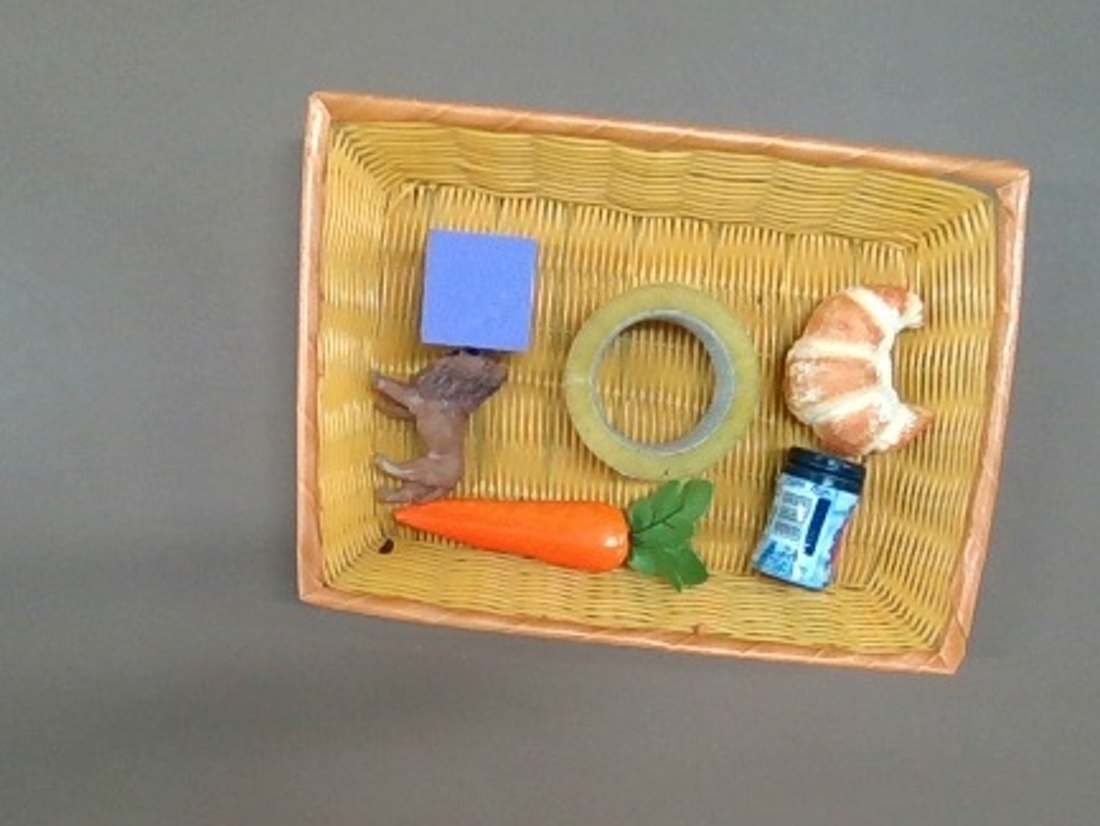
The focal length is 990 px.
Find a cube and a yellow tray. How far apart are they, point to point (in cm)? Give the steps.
Cube: pixel (476, 275), depth ≈ 53.5 cm
Yellow tray: pixel (760, 219), depth ≈ 57.9 cm
Gap in the image plane ≈ 17.1 cm
Depth gap = 57.9 - 53.5 = 4.4 cm
Total distance = √(gap in the image plane² + depth gap²) = √(17.1² + 4.4²) = 17.7 cm
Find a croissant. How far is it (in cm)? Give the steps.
Pixel: (839, 364)
Edges: (848, 291), (862, 453)
Size in pixels = √((862 - 848)² + (453 - 291)²) = 163 px
True size ≈ 9.4 cm
Depth = focal length · true size / size in pixels = 990 · 9.4 / 163 = 57.1 cm
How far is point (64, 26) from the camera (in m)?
0.580
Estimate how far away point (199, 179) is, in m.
0.593
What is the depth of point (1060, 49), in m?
0.570
